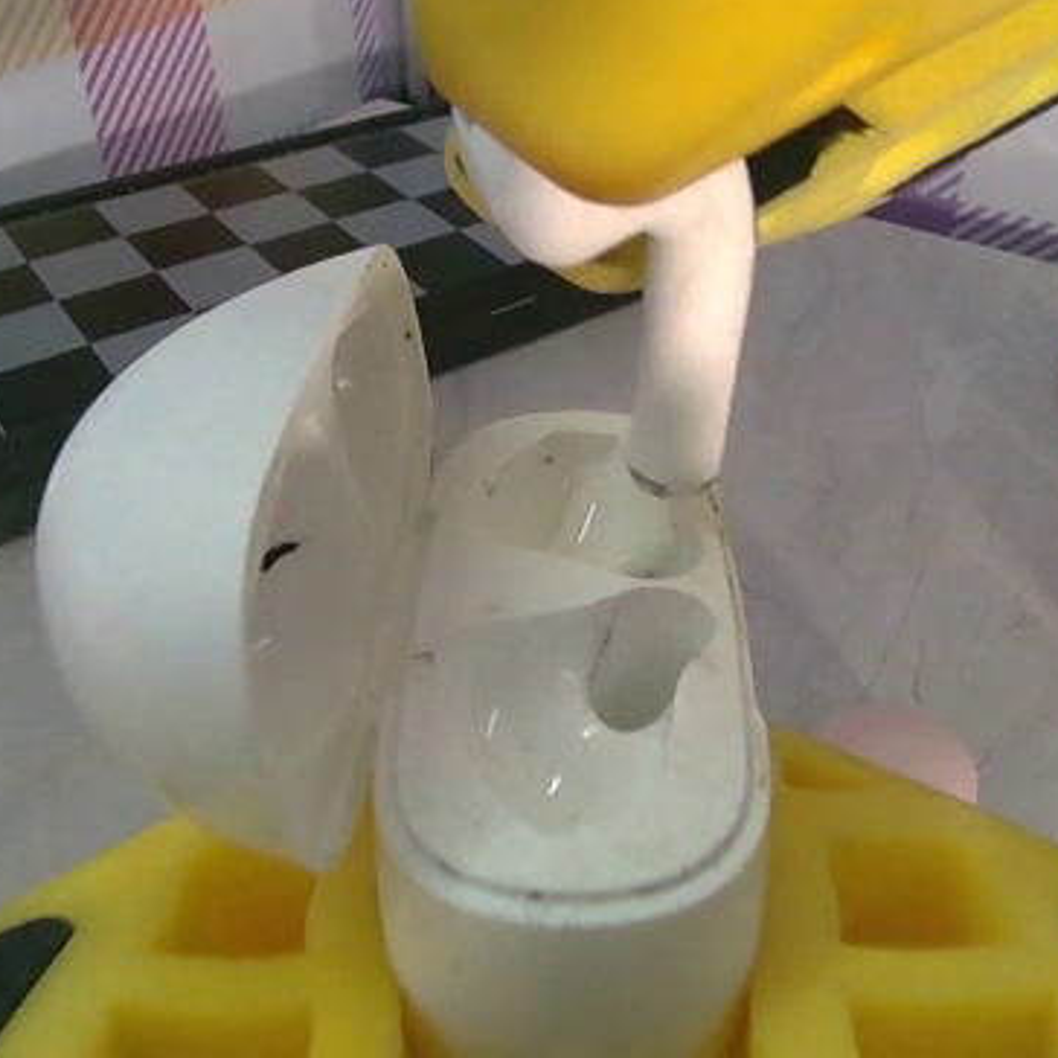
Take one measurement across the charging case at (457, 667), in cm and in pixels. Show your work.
True span: about 3.2 cm
Edge pixels: (287, 857), (629, 477)
Span in pixels = sqrt((629 - 287)^2 + (857 - 477)^2) = 511 px
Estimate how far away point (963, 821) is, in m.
0.069
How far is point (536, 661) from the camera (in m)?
0.064
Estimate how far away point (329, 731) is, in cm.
6.2
